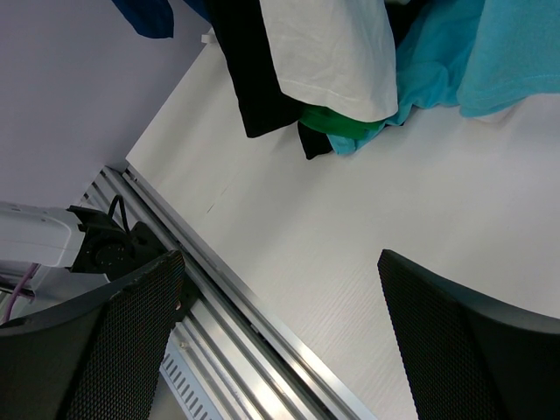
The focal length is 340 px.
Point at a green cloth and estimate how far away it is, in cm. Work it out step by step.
Position in the image: (319, 118)
Endpoints: (302, 114), (369, 131)
Size in pixels = √((369 - 302)² + (131 - 114)²) = 69 px
Physical size ≈ 9.1 cm
Depth = focal length × physical size / size in pixels = 340 × 9.1 / 69 = 44.8 cm
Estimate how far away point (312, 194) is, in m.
0.442
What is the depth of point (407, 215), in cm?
37.4
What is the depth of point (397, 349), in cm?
33.5
